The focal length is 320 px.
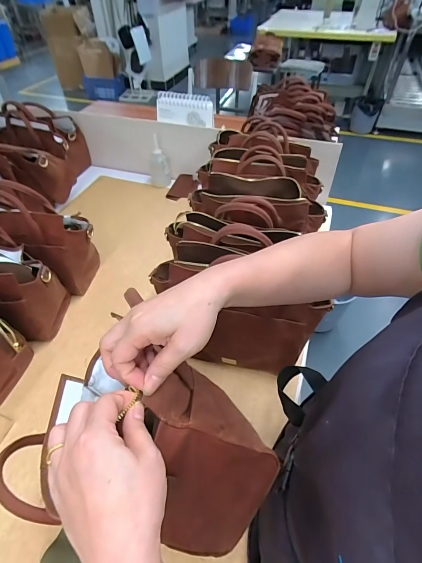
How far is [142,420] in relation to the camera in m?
0.269

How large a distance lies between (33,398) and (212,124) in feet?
2.634

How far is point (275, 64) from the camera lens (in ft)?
7.974

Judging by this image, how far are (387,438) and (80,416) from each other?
213 mm

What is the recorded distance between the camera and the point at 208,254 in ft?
1.823

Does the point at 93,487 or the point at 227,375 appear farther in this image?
the point at 227,375

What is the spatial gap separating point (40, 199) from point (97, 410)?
55.2 cm

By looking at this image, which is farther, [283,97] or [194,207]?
[283,97]

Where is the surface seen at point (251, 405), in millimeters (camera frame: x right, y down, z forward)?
(72, 221, 573)

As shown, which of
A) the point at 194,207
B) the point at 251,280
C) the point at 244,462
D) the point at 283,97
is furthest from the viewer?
the point at 283,97

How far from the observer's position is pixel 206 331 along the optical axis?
0.936ft

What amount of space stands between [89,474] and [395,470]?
18.2 cm

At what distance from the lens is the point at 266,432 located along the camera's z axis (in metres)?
0.538

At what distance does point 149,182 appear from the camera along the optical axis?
3.548 feet

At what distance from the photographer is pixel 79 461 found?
8.42 inches

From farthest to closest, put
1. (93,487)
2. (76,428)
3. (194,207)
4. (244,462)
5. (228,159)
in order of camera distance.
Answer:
(228,159)
(194,207)
(244,462)
(76,428)
(93,487)

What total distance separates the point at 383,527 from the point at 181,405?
8.01 inches

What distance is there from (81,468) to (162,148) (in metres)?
0.949

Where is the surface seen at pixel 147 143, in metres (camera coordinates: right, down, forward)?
(-0.203, -0.438, 1.020)

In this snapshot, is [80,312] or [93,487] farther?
[80,312]

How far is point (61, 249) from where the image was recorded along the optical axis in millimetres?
653

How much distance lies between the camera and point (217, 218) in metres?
0.619

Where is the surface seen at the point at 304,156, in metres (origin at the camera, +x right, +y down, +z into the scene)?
(0.224, -0.300, 0.769)
